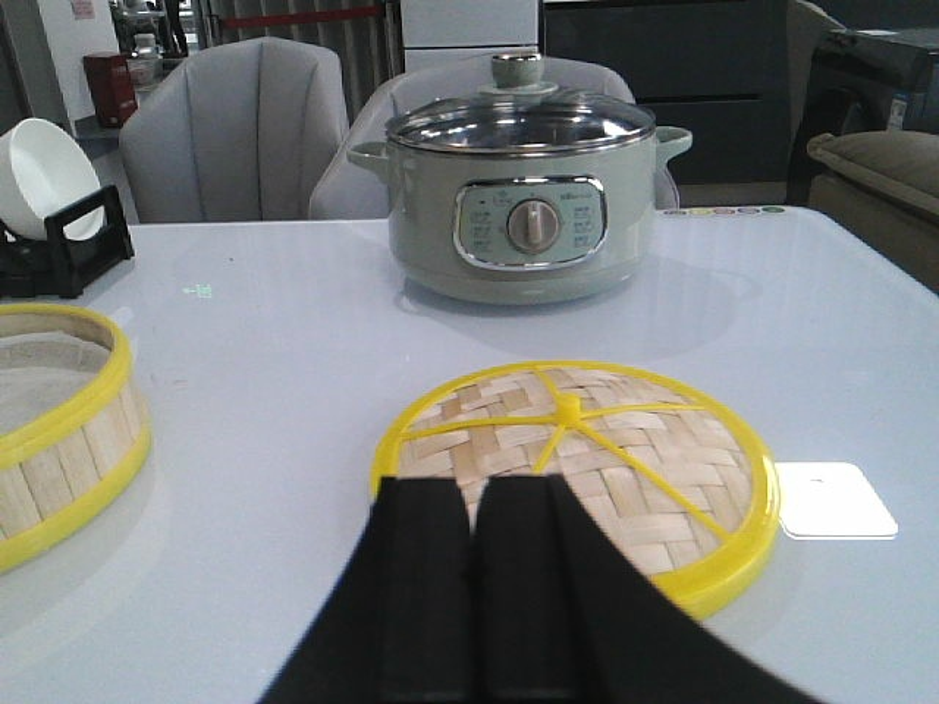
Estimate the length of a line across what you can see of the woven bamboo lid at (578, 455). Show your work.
True size ≈ 21.4 cm
Edge pixels: (426, 395), (774, 534)
Size in pixels = √((774 - 426)² + (534 - 395)²) = 375 px
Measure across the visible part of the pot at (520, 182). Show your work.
True size ≈ 20.2 cm
Edge pixels: (450, 295), (555, 87)
Size in pixels = √((555 - 450)² + (295 - 87)²) = 233 px
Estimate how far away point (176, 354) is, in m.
0.575
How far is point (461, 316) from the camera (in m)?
0.619
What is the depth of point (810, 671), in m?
0.297
